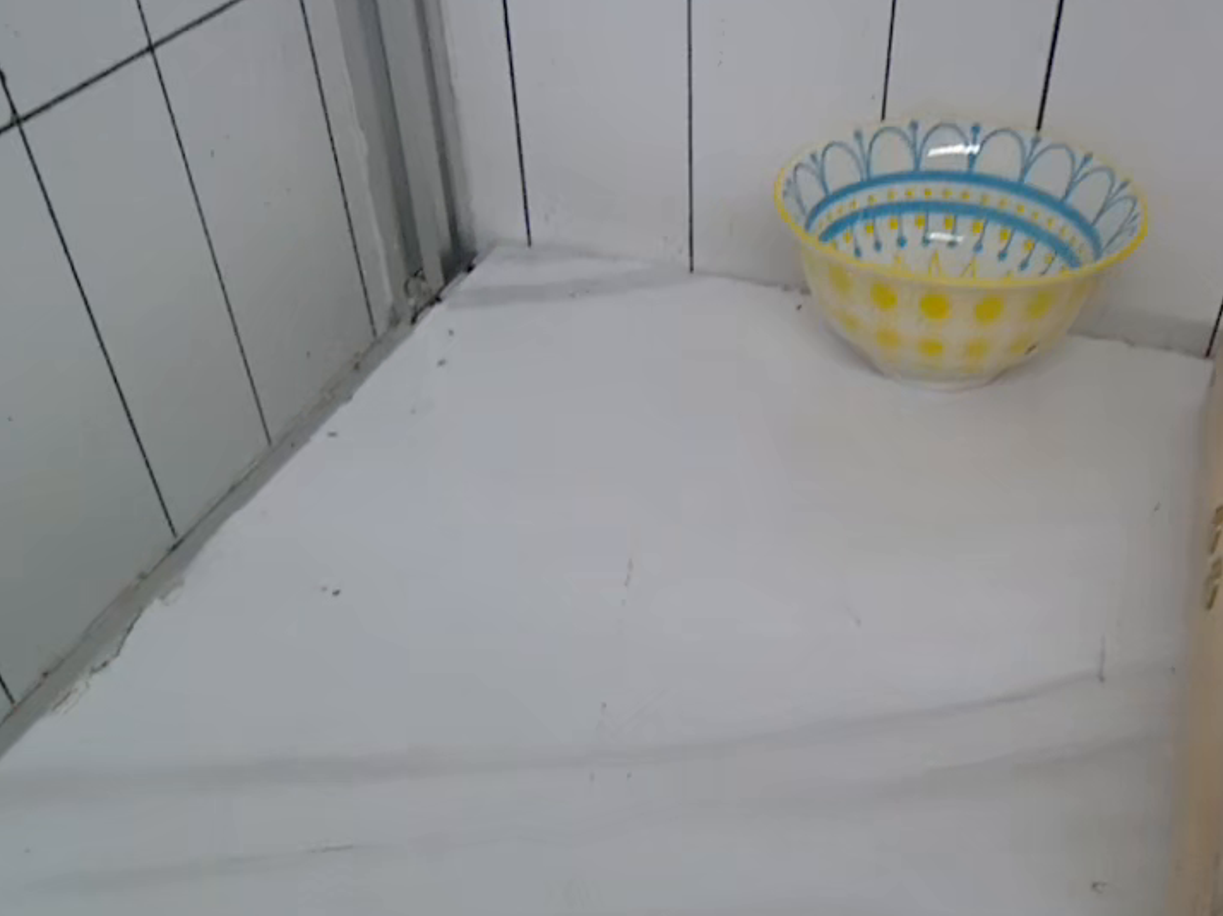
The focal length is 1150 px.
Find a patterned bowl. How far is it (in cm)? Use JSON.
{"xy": [963, 230], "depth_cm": 39.5}
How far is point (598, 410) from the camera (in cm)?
38.8
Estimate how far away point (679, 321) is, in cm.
42.7
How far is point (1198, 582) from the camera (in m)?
0.30
